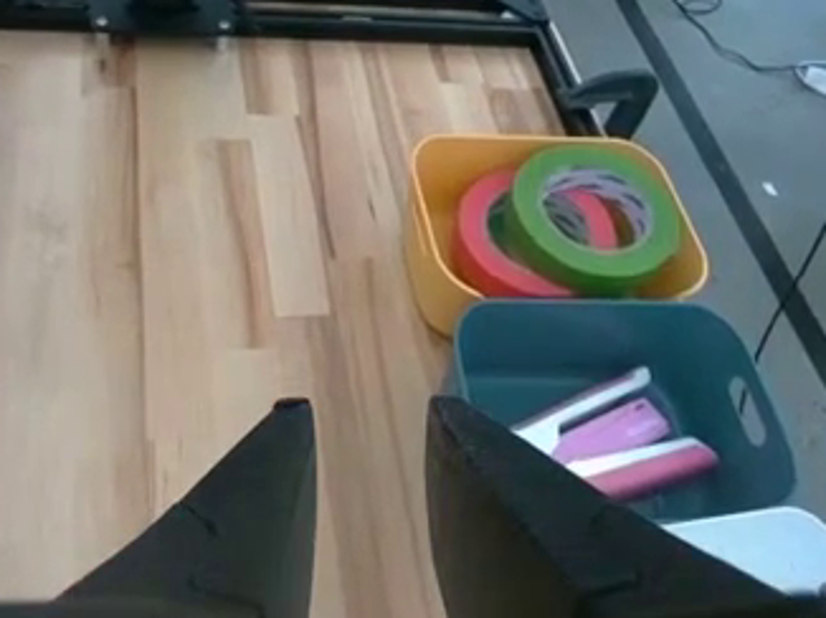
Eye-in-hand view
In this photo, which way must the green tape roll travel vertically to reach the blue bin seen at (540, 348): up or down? down
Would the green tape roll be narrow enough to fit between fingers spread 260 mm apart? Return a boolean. true
